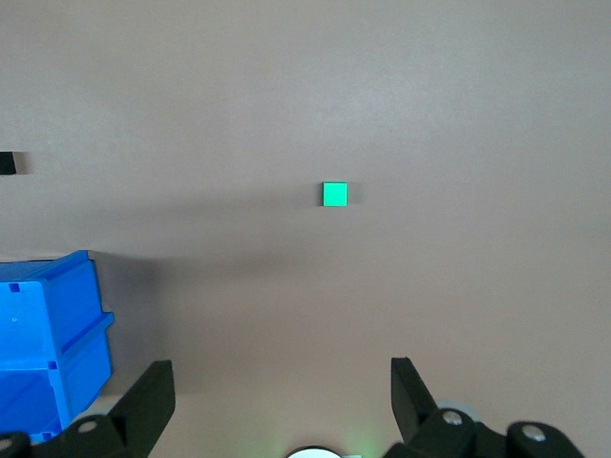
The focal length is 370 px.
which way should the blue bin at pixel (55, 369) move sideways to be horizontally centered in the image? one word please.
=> right
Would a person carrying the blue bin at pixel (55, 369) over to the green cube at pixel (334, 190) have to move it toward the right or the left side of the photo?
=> right
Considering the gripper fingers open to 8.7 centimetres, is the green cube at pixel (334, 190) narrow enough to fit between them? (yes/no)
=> yes
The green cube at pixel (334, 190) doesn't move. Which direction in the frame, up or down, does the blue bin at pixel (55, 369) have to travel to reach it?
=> up
